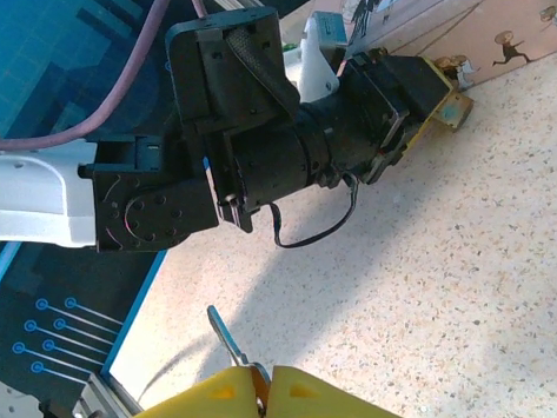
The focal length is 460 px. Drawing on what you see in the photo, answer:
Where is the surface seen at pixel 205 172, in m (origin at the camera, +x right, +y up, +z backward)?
(-0.045, 0.022, -0.284)

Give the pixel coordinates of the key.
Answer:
(224, 338)

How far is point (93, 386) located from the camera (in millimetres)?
721

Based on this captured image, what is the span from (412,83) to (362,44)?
7.9cm

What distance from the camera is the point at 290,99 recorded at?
278mm

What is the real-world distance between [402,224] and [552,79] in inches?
5.80

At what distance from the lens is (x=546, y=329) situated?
0.26 metres

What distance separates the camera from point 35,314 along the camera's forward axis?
70.9cm

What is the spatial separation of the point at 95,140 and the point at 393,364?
0.25 meters

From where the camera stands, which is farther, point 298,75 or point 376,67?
point 298,75

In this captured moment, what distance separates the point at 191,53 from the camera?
25.0cm

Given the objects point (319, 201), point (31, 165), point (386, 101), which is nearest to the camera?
point (31, 165)

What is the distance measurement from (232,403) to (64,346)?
767 millimetres

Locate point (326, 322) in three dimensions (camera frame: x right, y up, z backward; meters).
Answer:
(0.040, -0.096, -0.389)

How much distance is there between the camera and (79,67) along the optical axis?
0.76 meters

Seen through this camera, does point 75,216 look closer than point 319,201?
Yes

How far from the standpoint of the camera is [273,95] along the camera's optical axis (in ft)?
0.89

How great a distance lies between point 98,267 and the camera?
30.21 inches
